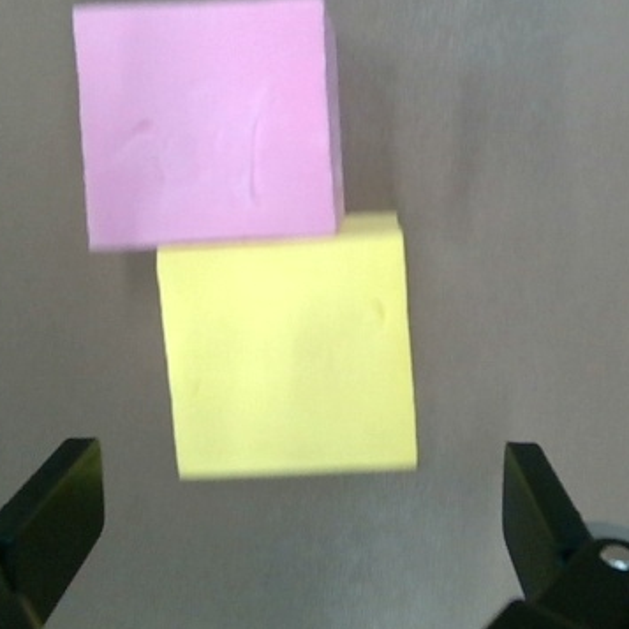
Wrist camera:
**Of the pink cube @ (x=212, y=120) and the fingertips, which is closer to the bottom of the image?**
The fingertips are nearer the bottom of the image than the pink cube @ (x=212, y=120).

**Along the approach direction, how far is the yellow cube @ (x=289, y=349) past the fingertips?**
In the gripper's forward direction, the gap from the tips to the yellow cube @ (x=289, y=349) measures 1.2 centimeters.

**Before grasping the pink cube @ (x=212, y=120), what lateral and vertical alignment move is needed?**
To aim the arm at the pink cube @ (x=212, y=120), jog it 2.2 centimeters to the left and 8.7 centimeters up.

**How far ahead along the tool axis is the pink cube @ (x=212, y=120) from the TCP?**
The axial distance from the jaws to the pink cube @ (x=212, y=120) is 1.1 centimeters.

